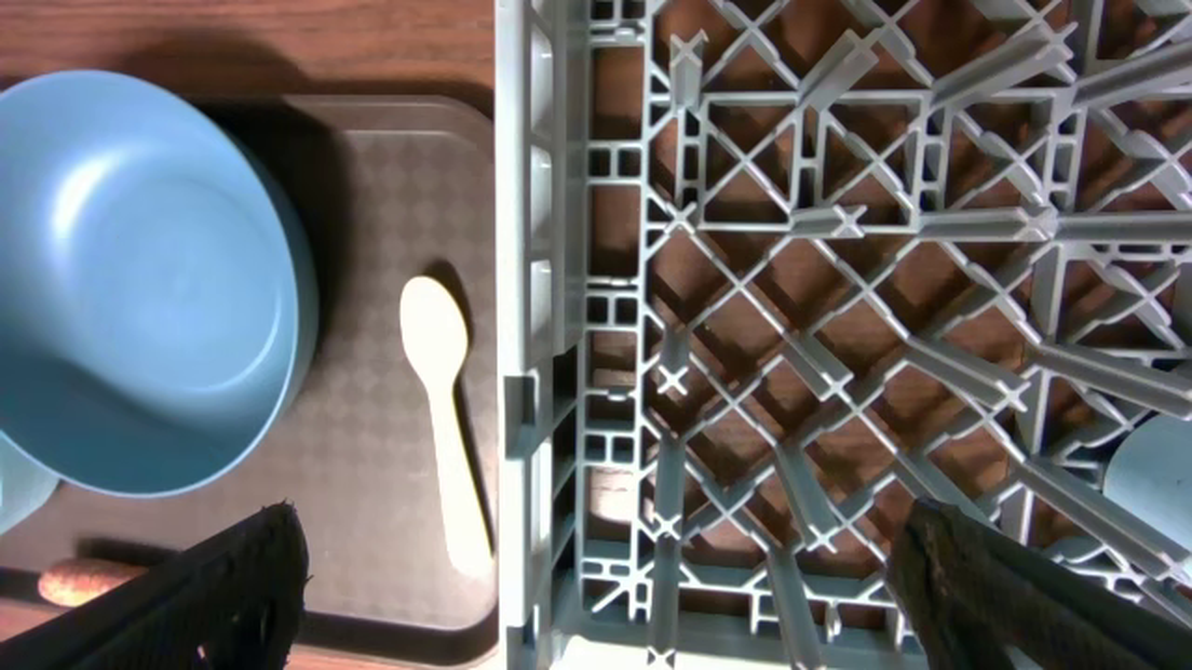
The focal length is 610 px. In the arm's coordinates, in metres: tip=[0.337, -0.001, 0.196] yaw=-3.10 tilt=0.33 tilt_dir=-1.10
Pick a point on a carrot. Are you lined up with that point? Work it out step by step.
Carrot: at (77, 579)
Where the gripper would land: (650, 356)
Error right in the image ≈ -0.334 m
Error up in the image ≈ -0.144 m
Image right, in the arm's axes = (cos(yaw), sin(yaw)) = (cos(-3.10), sin(-3.10)) = (-0.999, -0.042)
Image up, in the arm's axes = (-sin(yaw), cos(yaw)) = (0.042, -0.999)
Move = error right * image right + error up * image up = -0.334 * (-0.999, -0.042) + (-0.144) * (0.042, -0.999) = (0.328, 0.158) m
Goal = tip + move = (0.337, -0.001) + (0.328, 0.158) = (0.665, 0.157) m
Length of the move = sqrt(0.328^2 + 0.158^2) = 0.364 m
Lined up (within 0.02 m)? 0.364 >= 0.02, so no
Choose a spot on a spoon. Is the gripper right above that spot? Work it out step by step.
Spoon: at (433, 319)
Where the gripper would land: (650, 356)
Error right in the image ≈ -0.107 m
Error up in the image ≈ 0.015 m
Image right, in the arm's axes = (cos(yaw), sin(yaw)) = (cos(-3.10), sin(-3.10)) = (-0.999, -0.042)
Image up, in the arm's axes = (-sin(yaw), cos(yaw)) = (0.042, -0.999)
Move = error right * image right + error up * image up = -0.107 * (-0.999, -0.042) + 0.015 * (0.042, -0.999) = (0.108, -0.010) m
Goal = tip + move = (0.337, -0.001) + (0.108, -0.010) = (0.445, -0.011) m
Length of the move = sqrt(0.108^2 + (-0.010)^2) = 0.108 m
Lined up (within 0.02 m)? 0.108 >= 0.02, so no
